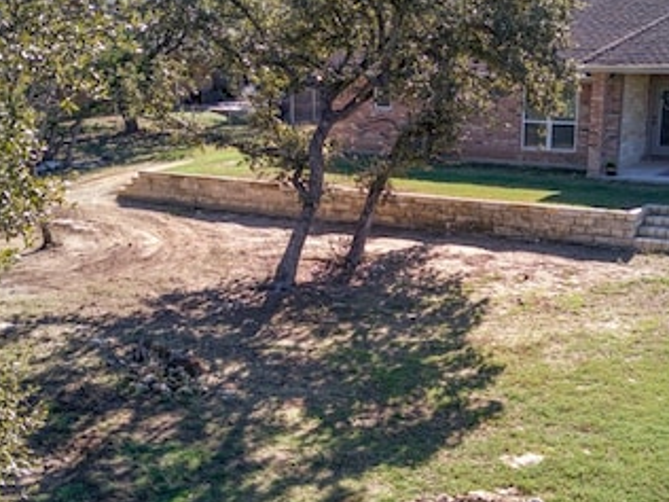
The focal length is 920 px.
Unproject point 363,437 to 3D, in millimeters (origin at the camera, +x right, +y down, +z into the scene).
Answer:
(277, 1807, 8821)

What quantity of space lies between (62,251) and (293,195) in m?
4.45

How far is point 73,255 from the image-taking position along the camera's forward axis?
16088 mm

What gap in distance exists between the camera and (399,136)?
45.7 feet

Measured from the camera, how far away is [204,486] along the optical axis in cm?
797

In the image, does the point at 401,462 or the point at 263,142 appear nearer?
the point at 401,462

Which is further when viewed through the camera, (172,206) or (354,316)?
(172,206)

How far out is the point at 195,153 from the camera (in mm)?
26363

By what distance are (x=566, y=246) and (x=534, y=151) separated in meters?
7.31

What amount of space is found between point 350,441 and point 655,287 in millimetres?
6345

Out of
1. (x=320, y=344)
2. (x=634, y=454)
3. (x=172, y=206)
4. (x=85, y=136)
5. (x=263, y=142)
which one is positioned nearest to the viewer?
(x=634, y=454)

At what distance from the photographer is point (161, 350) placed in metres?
11.0

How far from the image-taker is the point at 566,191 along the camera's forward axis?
61.3 ft

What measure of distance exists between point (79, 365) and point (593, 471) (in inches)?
240

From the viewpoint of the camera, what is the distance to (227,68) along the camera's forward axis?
44.0ft

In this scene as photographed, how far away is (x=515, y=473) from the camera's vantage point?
25.9 ft

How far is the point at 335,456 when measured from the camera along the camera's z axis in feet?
27.7

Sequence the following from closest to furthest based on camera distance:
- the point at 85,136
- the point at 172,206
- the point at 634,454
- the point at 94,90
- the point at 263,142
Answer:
the point at 94,90 < the point at 634,454 < the point at 263,142 < the point at 172,206 < the point at 85,136

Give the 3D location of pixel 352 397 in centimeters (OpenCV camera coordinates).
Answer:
(20, 158, 984)

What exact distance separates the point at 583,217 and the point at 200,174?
9.32 m

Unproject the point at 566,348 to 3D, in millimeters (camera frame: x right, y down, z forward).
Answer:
(2801, 1176, 10928)

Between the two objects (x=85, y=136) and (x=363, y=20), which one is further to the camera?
(x=85, y=136)

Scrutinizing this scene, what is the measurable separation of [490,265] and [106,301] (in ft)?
19.3
